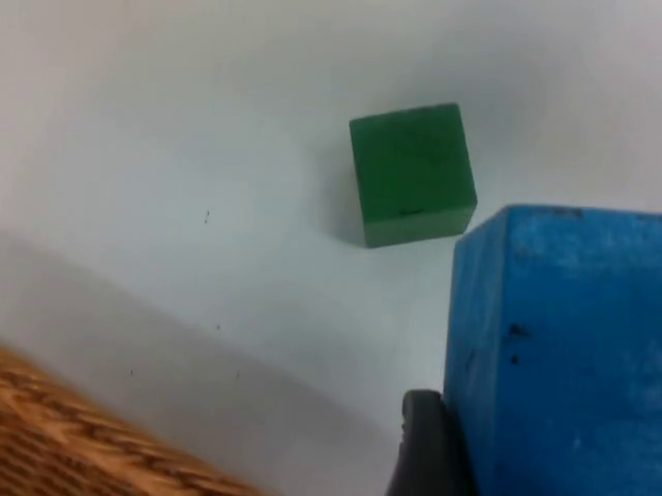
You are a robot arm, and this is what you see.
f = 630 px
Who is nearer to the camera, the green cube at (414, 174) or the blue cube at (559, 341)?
The nearer one is the blue cube.
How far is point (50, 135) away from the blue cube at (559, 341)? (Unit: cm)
Looks like 33.1 centimetres.
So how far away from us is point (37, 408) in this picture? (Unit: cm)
That's 24.7 centimetres.
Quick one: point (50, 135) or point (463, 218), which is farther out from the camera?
It's point (50, 135).
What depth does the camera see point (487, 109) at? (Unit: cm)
Roughly 32.8 centimetres from the viewpoint.
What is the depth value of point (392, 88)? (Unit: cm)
Roughly 33.6 centimetres from the viewpoint.
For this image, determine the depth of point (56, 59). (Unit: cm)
Estimated at 35.7 centimetres.
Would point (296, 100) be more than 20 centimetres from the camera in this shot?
yes
